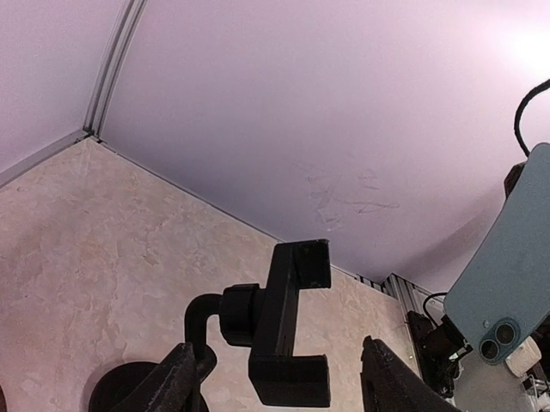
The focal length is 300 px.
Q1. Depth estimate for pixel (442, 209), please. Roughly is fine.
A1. approx. 57 centimeters

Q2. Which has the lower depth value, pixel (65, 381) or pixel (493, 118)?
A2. pixel (65, 381)

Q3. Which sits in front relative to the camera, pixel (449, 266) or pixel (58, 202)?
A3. pixel (58, 202)

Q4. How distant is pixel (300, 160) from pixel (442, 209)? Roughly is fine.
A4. approx. 31 centimeters

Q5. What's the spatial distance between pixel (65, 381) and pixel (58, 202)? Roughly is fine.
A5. approx. 24 centimeters

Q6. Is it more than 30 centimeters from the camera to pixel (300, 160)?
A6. yes

